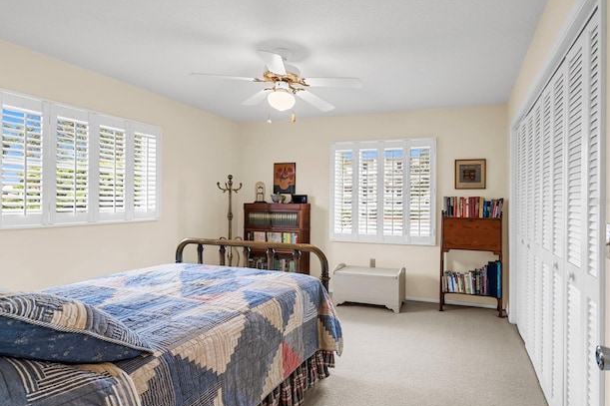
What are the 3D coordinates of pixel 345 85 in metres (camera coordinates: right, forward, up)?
(0.32, 3.05, 0.92)

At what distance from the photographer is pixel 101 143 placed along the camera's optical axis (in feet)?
12.4

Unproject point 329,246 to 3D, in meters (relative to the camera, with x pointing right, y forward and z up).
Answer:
(0.35, 5.55, -0.62)

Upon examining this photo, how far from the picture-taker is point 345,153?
17.9 feet

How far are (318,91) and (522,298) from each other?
286cm

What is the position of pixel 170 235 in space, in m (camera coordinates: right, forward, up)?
(-1.61, 4.68, -0.39)

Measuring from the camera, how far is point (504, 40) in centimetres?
287

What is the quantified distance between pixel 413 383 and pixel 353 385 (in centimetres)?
44

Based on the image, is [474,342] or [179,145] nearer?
[474,342]

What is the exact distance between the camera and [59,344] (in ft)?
3.76

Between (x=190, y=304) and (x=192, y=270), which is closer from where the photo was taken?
(x=190, y=304)

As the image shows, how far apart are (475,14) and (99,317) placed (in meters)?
2.66

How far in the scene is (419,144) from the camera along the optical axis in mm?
5077

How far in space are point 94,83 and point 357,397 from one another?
353 cm

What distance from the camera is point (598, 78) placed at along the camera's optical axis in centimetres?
142

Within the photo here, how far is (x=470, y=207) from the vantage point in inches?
183

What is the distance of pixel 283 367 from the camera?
7.08 feet

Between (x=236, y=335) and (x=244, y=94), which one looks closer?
(x=236, y=335)

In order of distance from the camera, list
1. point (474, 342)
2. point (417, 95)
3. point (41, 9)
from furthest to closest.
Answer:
point (417, 95) > point (474, 342) > point (41, 9)

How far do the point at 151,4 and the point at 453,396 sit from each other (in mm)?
3183

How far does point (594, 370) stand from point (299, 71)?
282cm

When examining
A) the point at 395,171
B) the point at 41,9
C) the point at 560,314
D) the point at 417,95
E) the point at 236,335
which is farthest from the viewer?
the point at 395,171

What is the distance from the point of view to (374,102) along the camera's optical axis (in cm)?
465
